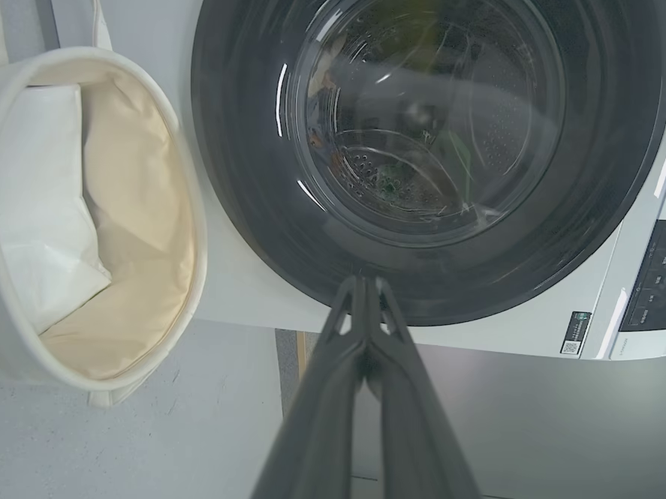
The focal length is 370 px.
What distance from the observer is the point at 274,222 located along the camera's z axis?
17.45 inches

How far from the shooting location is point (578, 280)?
348 millimetres

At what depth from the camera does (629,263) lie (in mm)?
323

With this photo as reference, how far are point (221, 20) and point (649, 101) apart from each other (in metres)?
0.396

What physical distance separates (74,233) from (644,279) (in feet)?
1.879

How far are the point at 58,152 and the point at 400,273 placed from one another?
36.5 centimetres

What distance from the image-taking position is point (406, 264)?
44.0 cm

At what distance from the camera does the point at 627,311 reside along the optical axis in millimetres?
339

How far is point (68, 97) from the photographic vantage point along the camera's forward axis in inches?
13.66

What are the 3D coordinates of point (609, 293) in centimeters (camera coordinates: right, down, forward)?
(28.0, 4.5, 34.0)

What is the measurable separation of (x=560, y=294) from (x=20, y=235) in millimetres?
526

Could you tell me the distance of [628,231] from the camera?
31.4 cm

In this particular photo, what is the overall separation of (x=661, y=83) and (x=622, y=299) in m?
0.204

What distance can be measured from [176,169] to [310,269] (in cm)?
18.3

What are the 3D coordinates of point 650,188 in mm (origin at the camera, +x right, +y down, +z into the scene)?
(289, -56, 297)

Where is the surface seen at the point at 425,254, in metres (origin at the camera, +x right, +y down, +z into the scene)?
(0.112, 0.007, 0.434)

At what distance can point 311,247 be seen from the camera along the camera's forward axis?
453 mm

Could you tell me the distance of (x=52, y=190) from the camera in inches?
14.47
